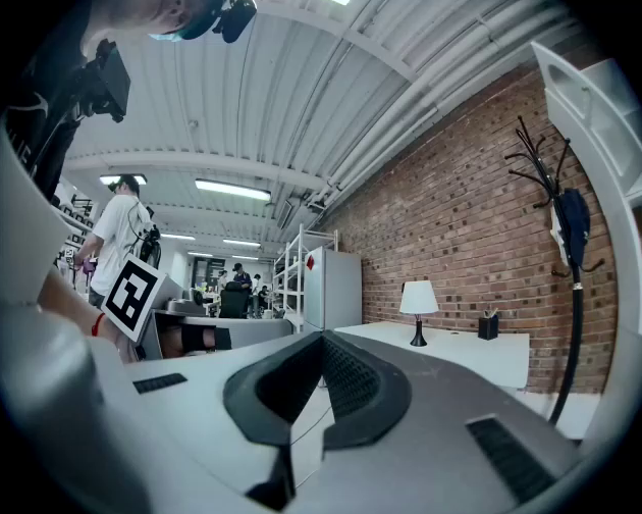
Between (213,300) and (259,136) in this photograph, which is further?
(213,300)

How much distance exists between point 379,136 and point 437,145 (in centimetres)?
60.1

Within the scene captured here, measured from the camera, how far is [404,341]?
81.7 centimetres

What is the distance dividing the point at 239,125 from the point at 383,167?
72.42 inches

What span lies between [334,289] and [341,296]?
11.9 cm

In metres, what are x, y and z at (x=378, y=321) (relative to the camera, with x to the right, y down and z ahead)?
(0.621, 0.701, 1.535)

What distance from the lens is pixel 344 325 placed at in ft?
5.135

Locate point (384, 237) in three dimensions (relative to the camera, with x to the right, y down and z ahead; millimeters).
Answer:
(695, -217, 1597)

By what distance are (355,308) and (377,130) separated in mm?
1862

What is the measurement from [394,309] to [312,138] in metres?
2.238

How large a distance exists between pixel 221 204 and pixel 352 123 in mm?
3252

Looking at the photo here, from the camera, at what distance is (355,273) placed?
1.752 metres

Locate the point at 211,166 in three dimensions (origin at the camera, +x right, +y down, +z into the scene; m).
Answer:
(-1.622, -1.333, 1.794)

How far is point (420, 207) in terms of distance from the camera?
3.962 ft

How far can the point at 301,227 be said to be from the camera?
2.207 m

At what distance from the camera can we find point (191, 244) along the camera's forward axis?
168.37 inches

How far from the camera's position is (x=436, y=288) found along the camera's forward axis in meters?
1.019

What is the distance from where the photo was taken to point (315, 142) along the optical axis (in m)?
1.738

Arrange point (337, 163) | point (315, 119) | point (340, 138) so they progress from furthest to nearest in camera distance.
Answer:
point (337, 163) > point (340, 138) > point (315, 119)

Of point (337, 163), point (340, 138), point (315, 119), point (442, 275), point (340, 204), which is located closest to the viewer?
point (442, 275)

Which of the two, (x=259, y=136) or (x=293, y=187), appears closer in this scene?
(x=259, y=136)

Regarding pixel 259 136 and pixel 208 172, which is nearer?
pixel 259 136

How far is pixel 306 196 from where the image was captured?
2914 millimetres
